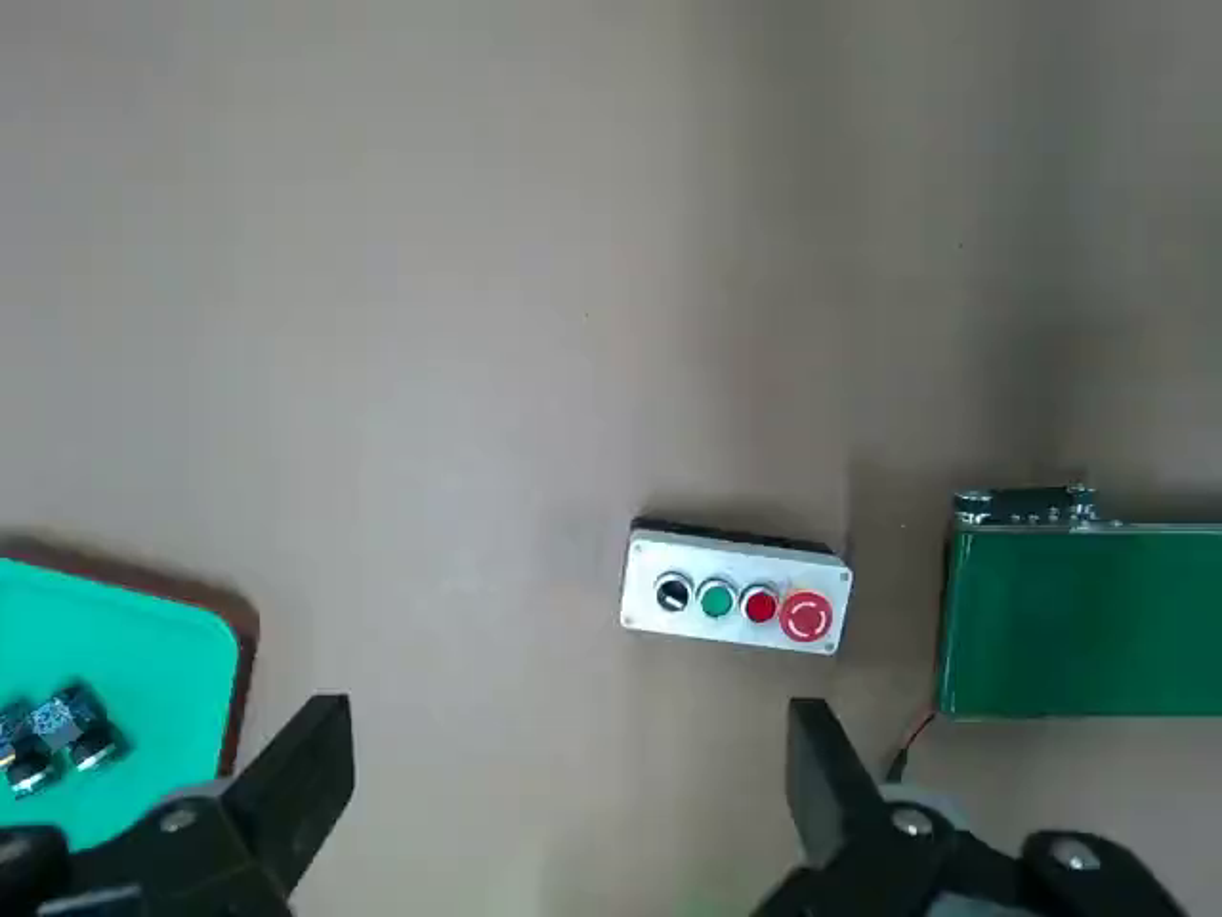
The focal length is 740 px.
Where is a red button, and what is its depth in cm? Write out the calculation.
Position in the image: (804, 612)
Edges: (779, 616), (831, 616)
Size in pixels = 831 − 779 = 52 px
True size ≈ 3.8 cm
Distance from the camera = focal length × true size ÷ size in pixels = 740 × 3.8 ÷ 52 = 54.1 cm
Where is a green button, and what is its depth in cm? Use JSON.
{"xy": [715, 597], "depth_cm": 55.4}
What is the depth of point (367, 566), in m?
0.630
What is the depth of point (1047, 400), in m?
0.602
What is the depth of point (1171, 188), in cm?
57.1
